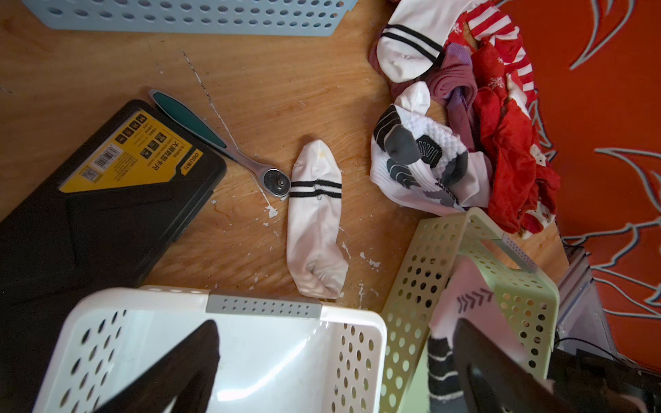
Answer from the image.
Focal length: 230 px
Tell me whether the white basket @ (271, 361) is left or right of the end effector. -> Left.
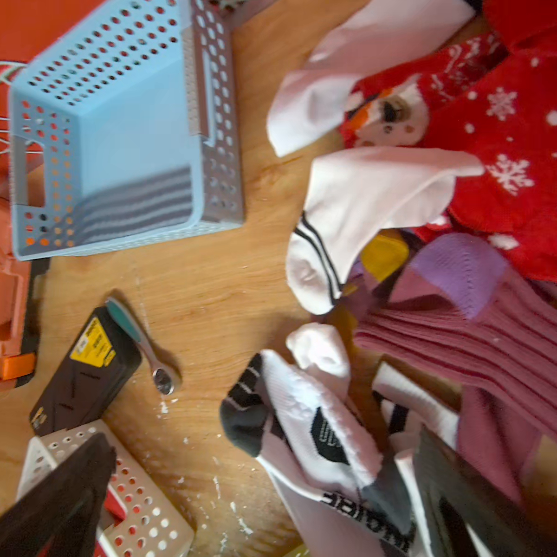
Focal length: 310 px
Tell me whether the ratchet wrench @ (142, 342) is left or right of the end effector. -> Left.
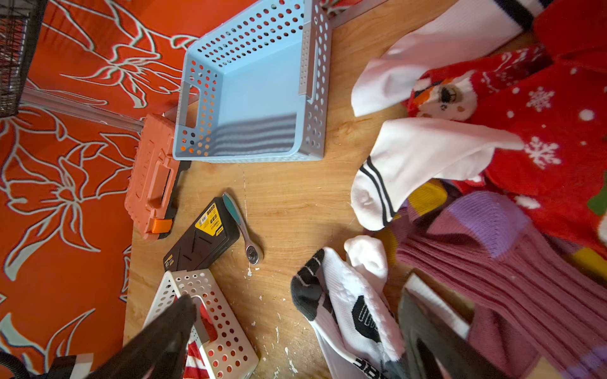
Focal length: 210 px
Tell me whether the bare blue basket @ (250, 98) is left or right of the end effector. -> Left.
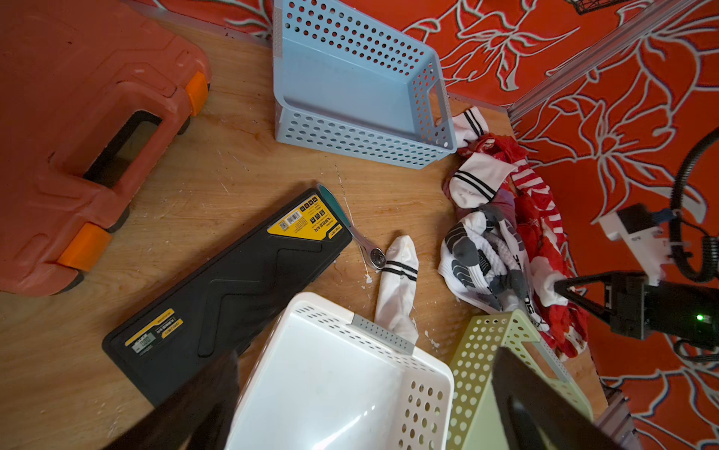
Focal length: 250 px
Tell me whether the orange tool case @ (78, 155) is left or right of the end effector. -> Left.
